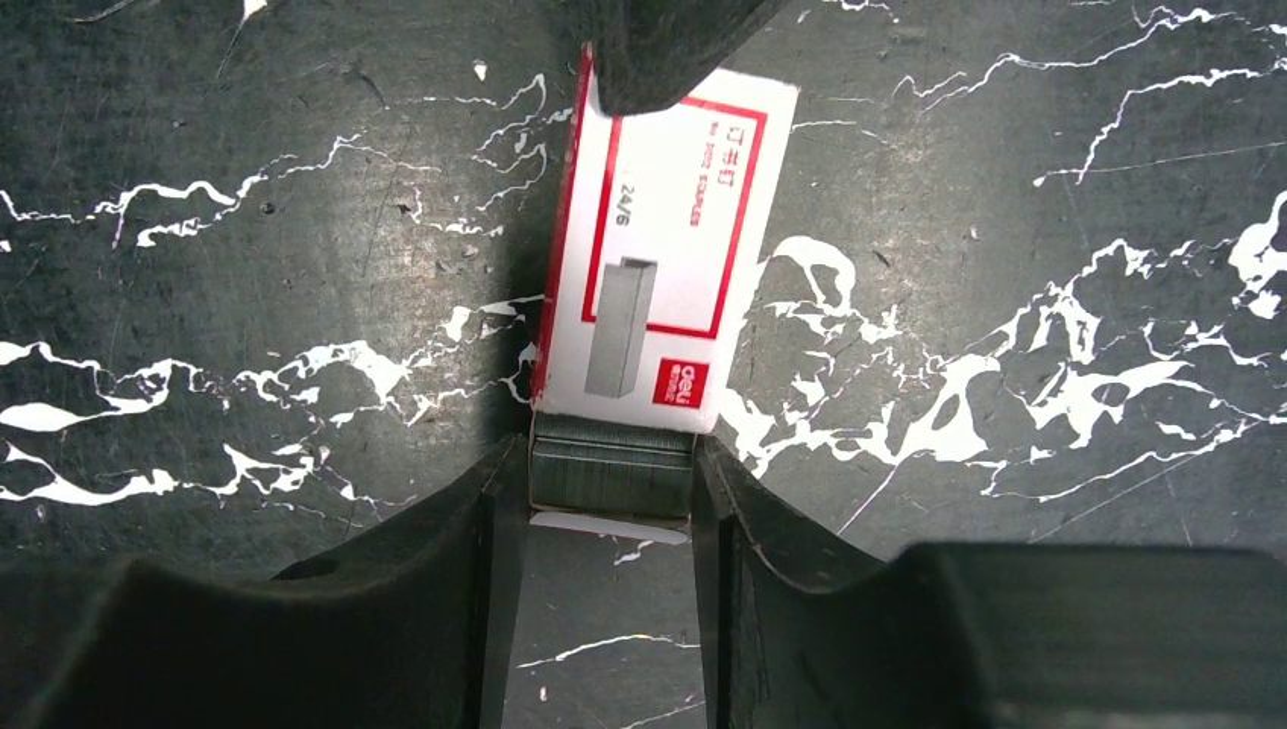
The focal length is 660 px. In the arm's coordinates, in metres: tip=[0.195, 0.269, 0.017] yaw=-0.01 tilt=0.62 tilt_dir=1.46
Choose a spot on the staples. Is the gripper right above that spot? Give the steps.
Staples: pixel (612, 467)
Going straight down, the gripper lands at: (610, 449)
Error right in the picture ≈ 0.001 m
Error up in the picture ≈ 0.000 m
Picture right, in the arm's axes = (cos(yaw), sin(yaw)) = (cos(-0.01), sin(-0.01)) = (1.000, -0.010)
Picture up, in the arm's axes = (-sin(yaw), cos(yaw)) = (0.010, 1.000)
Move = error right · picture right + error up · picture up = 0.001 · (1.000, -0.010) + 0.000 · (0.010, 1.000) = (0.001, 0.000) m
Target = tip + move = (0.195, 0.269) + (0.001, 0.000) = (0.196, 0.269) m
Distance to move = √(0.001² + 0.000²) = 0.001 m
Lined up (within 0.02 m)? 0.001 < 0.02, so yes
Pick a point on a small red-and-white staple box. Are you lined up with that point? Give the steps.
Small red-and-white staple box: pixel (660, 258)
Going straight down, the gripper lands at: (610, 449)
Error right in the picture ≈ 0.010 m
Error up in the picture ≈ 0.043 m
Picture right, in the arm's axes = (cos(yaw), sin(yaw)) = (cos(-0.01), sin(-0.01)) = (1.000, -0.010)
Picture up, in the arm's axes = (-sin(yaw), cos(yaw)) = (0.010, 1.000)
Move = error right · picture right + error up · picture up = 0.010 · (1.000, -0.010) + 0.043 · (0.010, 1.000) = (0.010, 0.043) m
Target = tip + move = (0.195, 0.269) + (0.010, 0.043) = (0.205, 0.312) m
Distance to move = √(0.010² + 0.043²) = 0.044 m
Lined up (within 0.02 m)? 0.044 ≥ 0.02, so no
